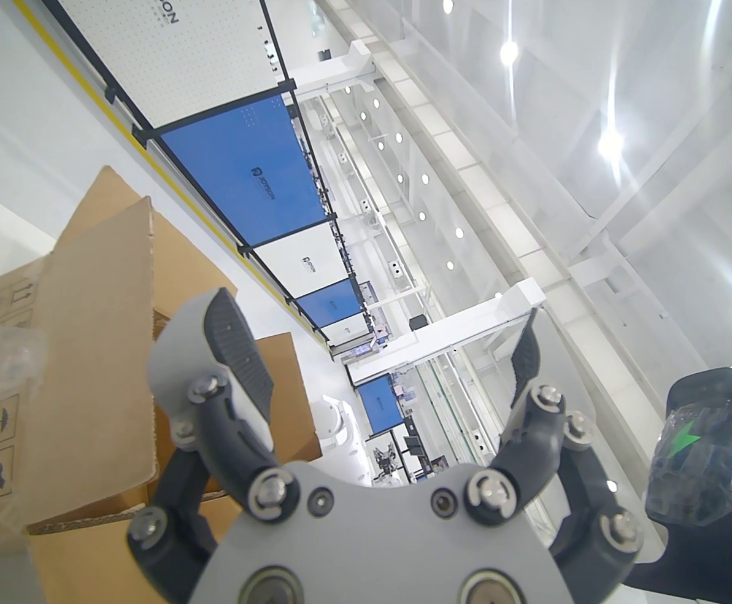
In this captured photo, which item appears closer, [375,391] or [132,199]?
[132,199]

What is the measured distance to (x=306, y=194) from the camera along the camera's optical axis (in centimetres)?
296.9

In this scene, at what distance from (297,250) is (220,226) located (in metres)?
0.955

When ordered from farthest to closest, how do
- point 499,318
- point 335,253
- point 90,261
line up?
point 499,318
point 335,253
point 90,261

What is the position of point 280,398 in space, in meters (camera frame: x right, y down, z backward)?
(-0.148, 0.167, -0.514)

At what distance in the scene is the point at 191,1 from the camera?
1.530m

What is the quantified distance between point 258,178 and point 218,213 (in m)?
0.535

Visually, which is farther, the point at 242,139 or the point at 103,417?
the point at 242,139

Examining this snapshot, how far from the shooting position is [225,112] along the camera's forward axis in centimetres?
209.5

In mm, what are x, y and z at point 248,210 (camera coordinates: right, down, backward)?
(-1140, -895, -2871)

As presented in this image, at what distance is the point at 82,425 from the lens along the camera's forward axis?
0.185 meters

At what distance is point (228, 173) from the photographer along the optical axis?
2.490m

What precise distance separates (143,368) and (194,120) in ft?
8.363

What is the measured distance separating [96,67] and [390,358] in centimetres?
540.4

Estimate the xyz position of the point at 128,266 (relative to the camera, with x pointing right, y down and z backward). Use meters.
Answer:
(-0.186, -0.028, -0.230)

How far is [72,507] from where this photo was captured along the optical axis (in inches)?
6.51

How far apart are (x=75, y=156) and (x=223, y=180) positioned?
1.189 m

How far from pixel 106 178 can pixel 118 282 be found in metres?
0.184

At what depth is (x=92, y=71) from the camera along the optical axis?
166.6cm

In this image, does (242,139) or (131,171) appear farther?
(242,139)

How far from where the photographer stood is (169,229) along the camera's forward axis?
411mm

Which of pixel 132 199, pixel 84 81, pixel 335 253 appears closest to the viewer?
pixel 132 199

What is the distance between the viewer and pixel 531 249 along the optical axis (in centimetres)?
535.2
